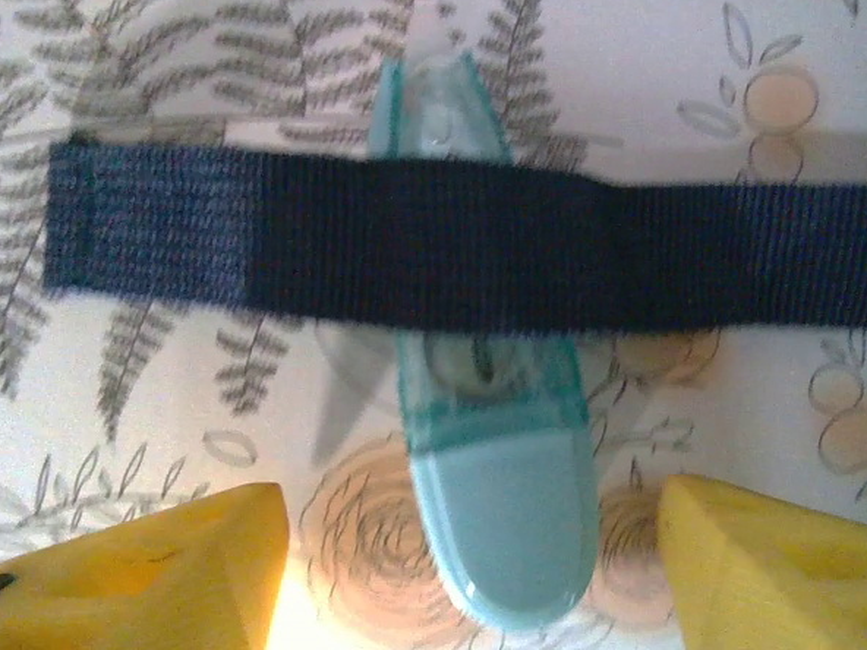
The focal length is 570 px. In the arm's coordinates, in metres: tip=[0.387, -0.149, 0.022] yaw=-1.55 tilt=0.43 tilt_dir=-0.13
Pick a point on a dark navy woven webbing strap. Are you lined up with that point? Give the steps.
Dark navy woven webbing strap: pixel (472, 233)
Where the gripper would land: (472, 508)
Offset right in the picture ≈ 0.000 m
Offset up in the picture ≈ 0.045 m
Picture right, in the arm's axes = (cos(yaw), sin(yaw)) = (cos(-1.55), sin(-1.55)) = (0.021, -1.000)
Picture up, in the arm's axes = (-sin(yaw), cos(yaw)) = (1.000, 0.021)
Move = offset right × picture right + offset up × picture up = 0.000 × (0.021, -1.000) + 0.045 × (1.000, 0.021) = (0.045, 0.001) m
Target = tip + move = (0.387, -0.149) + (0.045, 0.001) = (0.432, -0.148) m
Length of the move = √(0.045² + 0.001²) = 0.045 m
Lined up (within 0.02 m)? 0.045 ≥ 0.02, so no
